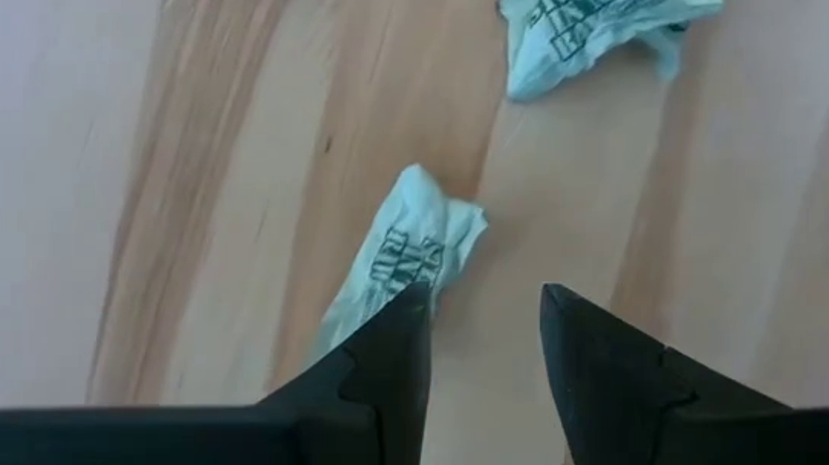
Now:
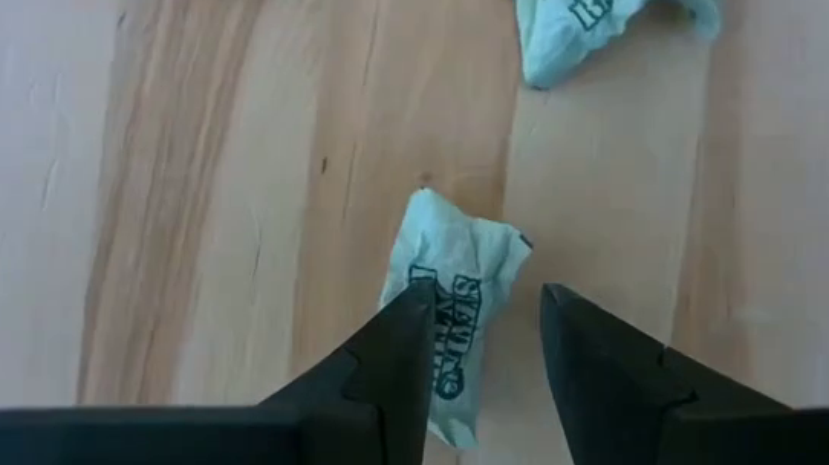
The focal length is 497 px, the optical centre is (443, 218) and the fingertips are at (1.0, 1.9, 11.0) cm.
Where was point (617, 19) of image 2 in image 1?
[588, 56]
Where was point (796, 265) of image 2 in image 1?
[718, 272]
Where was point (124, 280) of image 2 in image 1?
[149, 224]
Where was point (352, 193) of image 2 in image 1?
[349, 171]
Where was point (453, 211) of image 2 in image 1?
[434, 186]
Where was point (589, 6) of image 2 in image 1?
[567, 42]
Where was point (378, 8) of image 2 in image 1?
[390, 15]
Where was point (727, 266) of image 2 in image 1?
[660, 267]
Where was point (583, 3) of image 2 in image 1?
[562, 38]
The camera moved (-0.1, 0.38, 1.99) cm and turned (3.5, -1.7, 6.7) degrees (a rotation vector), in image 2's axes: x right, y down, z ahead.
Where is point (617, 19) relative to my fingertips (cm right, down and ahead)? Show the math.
Match in image 1: (588, 56)
Lens distortion: small
Without the rotation = (588, 56) rotated by (-3.5, 1.7, -6.7) degrees = (583, 71)
Shift in y = 71 − 19 = 52 px
Pixels from centre = 71 − 218 = -147 px
Depth = (focal length × move down − pixels from centre × move ahead) / shift = (497 × 0.38 − (-147) × 1.99) / 52 = (188.86 − (-292.53)) / 52 = 481.39 / 52 = 9.3 cm
Right of the camera = (x − centre x) × depth / focal length = (617 − 443) × 9.3 / 497 = 3.3 cm
Down from the camera = (y − centre y) × depth / focal length = (19 − 218) × 9.3 / 497 = -3.7 cm
Offset = (right, down, depth) − fingertips = (3.3, -3.7, 9.3) − (1.0, 1.9, 11.0) = (2.3, -5.6, -1.7) cm
Is that point where the fingertips would close? no
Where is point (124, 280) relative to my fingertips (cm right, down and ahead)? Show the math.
Match in image 1: (149, 224)
Lens distortion: small
Without the rotation = (149, 224) rotated by (-3.5, 1.7, -6.7) degrees = (172, 287)
Shift in x = 172 − 124 = 48 px
Pixels from centre = 172 − 443 = -271 px
Depth = (focal length × move right − pixels from centre × move ahead) / shift = (497 × (-0.1) − (-271) × 1.99) / 48 = (-49.7 − (-539.29)) / 48 = 489.59 / 48 = 10.2 cm
Right of the camera = (x − centre x) × depth / focal length = (124 − 443) × 10.2 / 497 = -6.5 cm
Down from the camera = (y − centre y) × depth / focal length = (280 − 218) × 10.2 / 497 = 1.3 cm
Offset = (right, down, depth) − fingertips = (-6.5, 1.3, 10.2) − (1.0, 1.9, 11.0) = (-7.5, -0.6, -0.8) cm
Is that point where the fingertips would close? no
